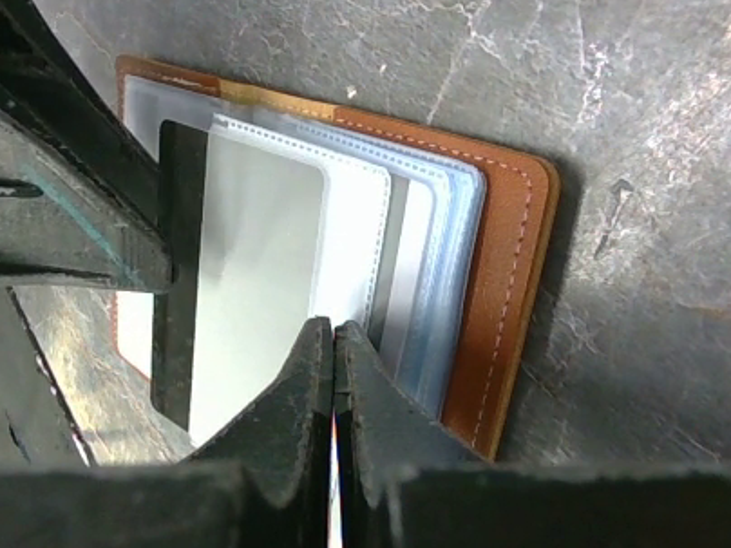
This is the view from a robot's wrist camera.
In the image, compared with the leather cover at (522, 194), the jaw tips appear lower.
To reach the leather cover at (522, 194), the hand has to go right.
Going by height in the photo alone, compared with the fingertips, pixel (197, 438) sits lower.
